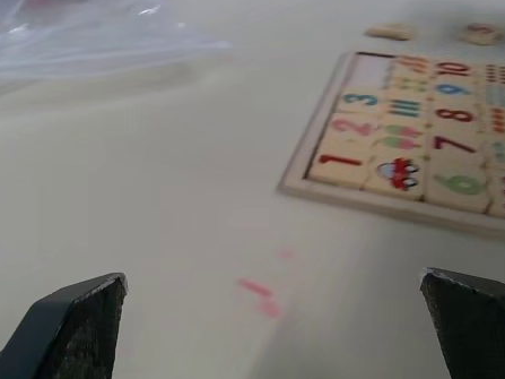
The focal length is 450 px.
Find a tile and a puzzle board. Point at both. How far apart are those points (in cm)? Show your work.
Tile: pixel (454, 183), depth ≈ 21.3 cm
Puzzle board: pixel (419, 138), depth ≈ 24.2 cm
Difference across the image ≈ 2.9 cm
Depth difference = 24.2 - 21.3 = 2.9 cm
Total distance = sqrt(difference across the image^2 + depth difference^2) = sqrt(2.9^2 + 2.9^2) = 4.1 cm
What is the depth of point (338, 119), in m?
0.259
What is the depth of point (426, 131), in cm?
24.8
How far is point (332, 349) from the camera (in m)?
0.151
